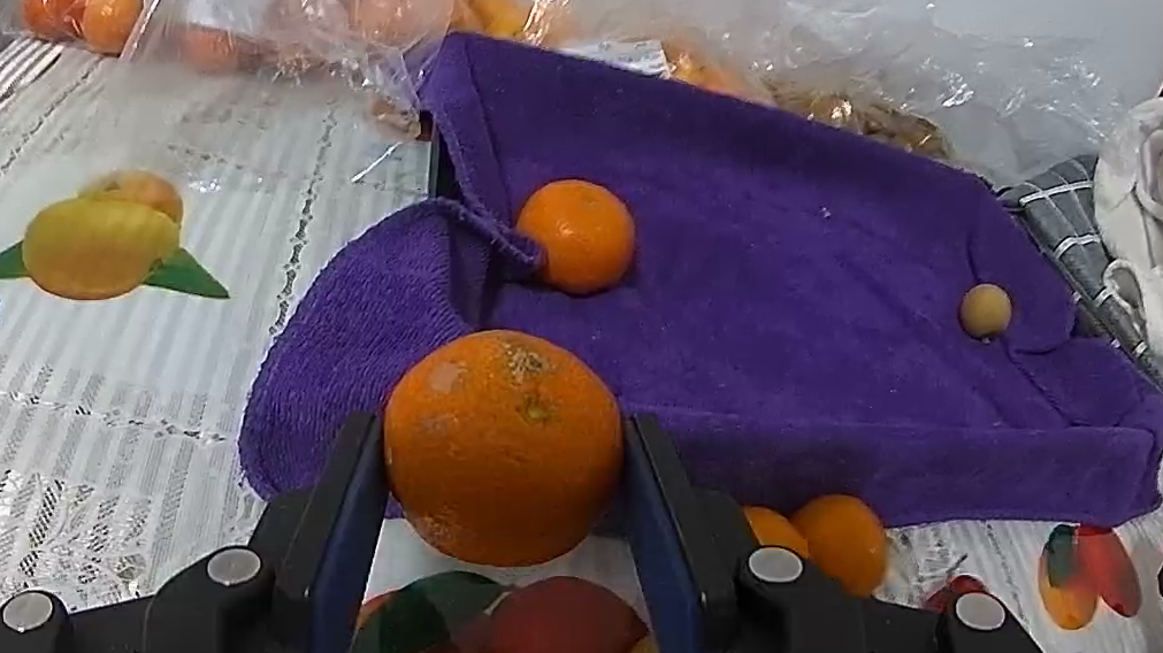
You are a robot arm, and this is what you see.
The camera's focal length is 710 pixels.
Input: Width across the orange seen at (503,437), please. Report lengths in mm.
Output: Around 37 millimeters, I'd say.
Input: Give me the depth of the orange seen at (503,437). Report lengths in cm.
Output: Close to 10.2 centimeters.
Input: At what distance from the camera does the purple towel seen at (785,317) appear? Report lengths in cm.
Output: That's 25.7 centimeters.
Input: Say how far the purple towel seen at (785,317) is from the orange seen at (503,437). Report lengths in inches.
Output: Approximately 7.5 inches.
